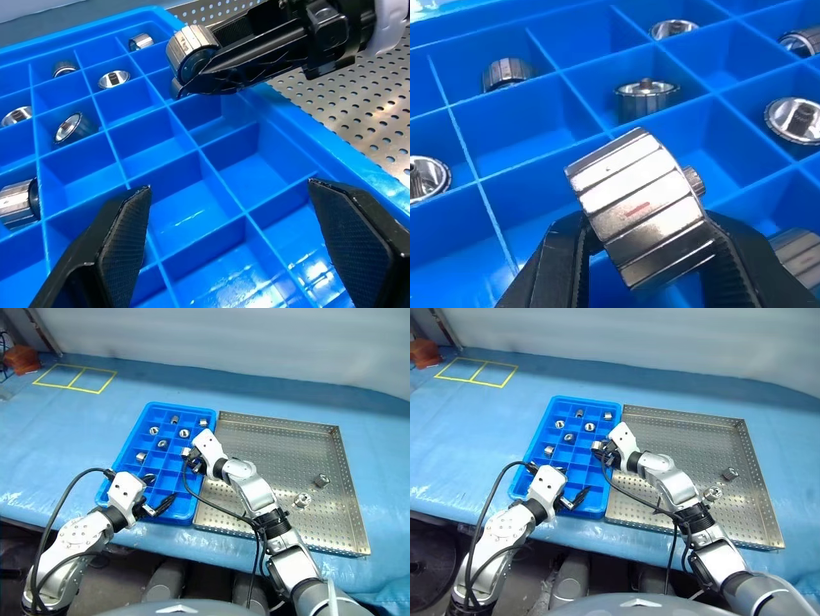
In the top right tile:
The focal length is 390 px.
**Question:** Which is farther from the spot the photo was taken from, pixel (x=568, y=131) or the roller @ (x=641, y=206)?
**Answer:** pixel (x=568, y=131)

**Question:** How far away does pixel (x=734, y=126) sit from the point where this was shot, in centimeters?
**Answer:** 16.8 centimeters

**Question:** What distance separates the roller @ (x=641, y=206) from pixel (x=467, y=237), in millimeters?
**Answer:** 98 millimeters

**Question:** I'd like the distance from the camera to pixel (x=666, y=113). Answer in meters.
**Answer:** 0.165 meters

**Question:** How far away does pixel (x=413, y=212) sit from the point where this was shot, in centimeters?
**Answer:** 13.0 centimeters

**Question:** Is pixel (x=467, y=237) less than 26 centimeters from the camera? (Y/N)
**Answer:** Y

